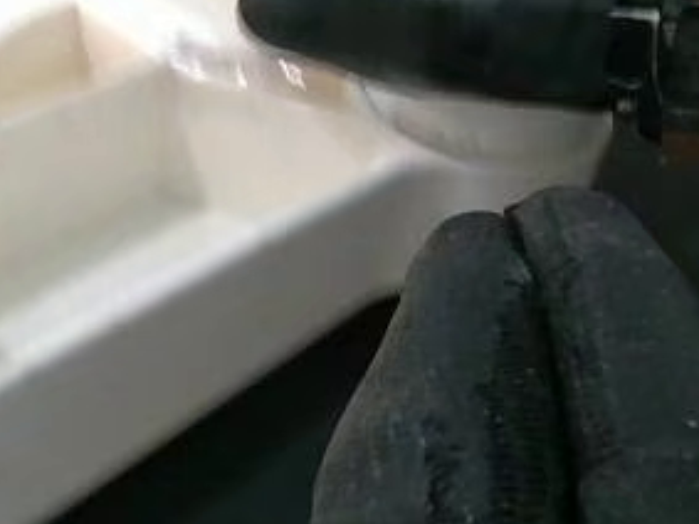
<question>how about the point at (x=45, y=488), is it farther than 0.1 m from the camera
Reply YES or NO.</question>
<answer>YES</answer>
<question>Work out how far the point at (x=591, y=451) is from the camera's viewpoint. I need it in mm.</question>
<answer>~63 mm</answer>
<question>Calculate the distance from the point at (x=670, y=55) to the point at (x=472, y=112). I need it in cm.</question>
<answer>~3.8 cm</answer>
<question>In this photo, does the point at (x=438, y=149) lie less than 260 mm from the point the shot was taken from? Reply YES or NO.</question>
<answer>YES</answer>
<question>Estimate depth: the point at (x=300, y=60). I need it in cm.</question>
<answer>~19.2 cm</answer>
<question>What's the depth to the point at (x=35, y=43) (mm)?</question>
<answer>~221 mm</answer>
